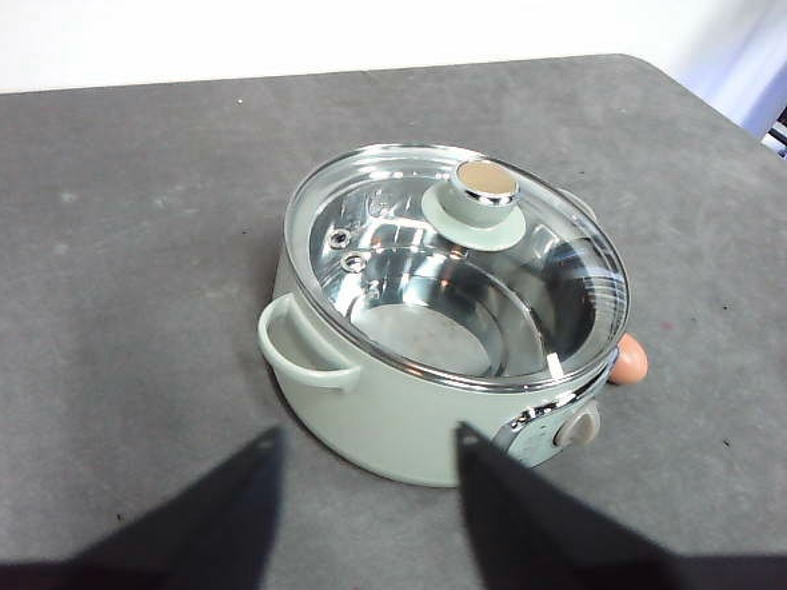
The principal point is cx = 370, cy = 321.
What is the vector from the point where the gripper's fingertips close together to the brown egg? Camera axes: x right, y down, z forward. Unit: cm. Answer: (22.0, 1.1, 38.0)
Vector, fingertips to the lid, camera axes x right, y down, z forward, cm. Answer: (10.3, -4.4, 37.9)
